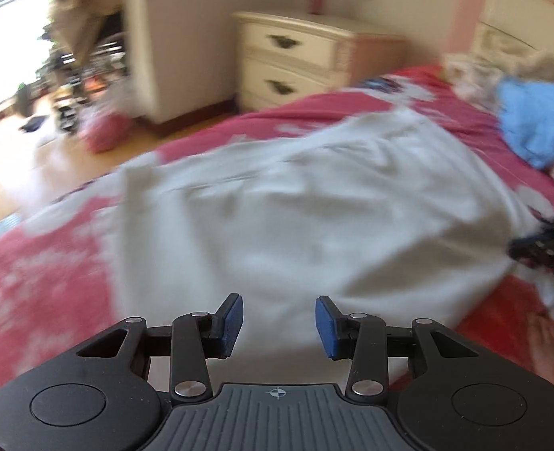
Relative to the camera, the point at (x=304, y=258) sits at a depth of 246 millimeters.
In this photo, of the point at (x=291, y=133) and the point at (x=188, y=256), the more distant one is the point at (x=291, y=133).
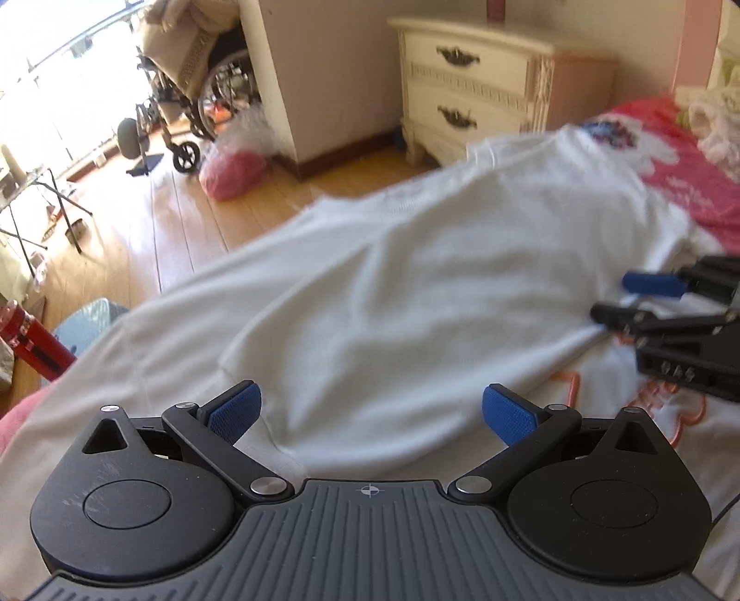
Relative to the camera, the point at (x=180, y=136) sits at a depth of 1368 millimeters.
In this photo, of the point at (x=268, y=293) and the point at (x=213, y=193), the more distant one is the point at (x=213, y=193).
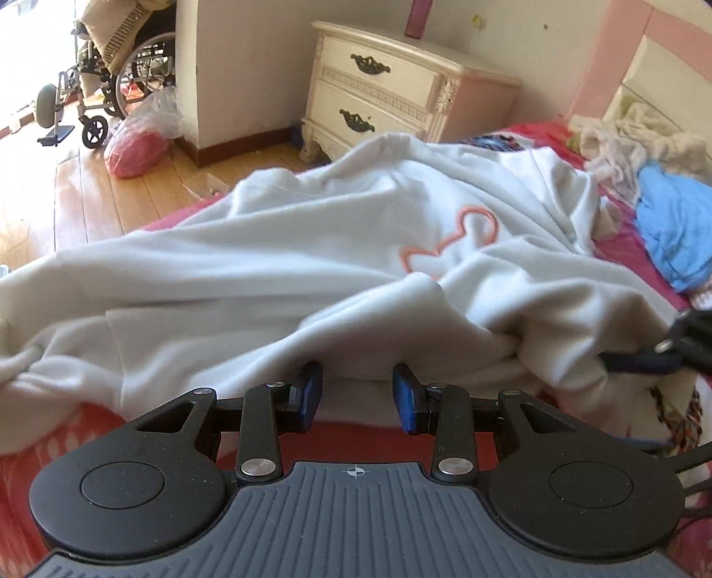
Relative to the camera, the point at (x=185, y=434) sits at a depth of 68 millimeters.
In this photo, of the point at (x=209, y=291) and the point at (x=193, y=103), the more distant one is the point at (x=193, y=103).
